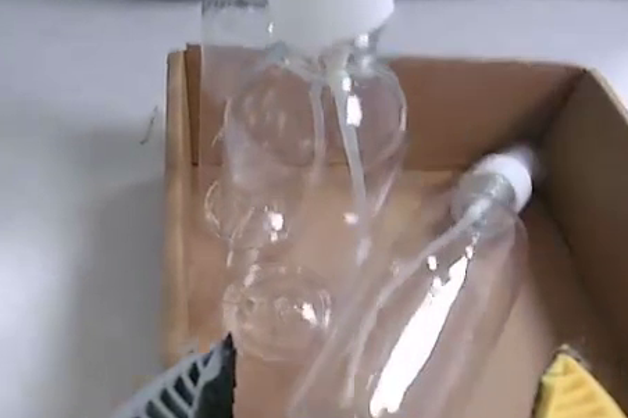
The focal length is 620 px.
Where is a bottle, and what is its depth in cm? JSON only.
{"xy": [378, 402], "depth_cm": 18.3}
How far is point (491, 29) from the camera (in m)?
0.367
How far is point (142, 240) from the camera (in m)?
0.225
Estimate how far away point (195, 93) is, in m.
0.230
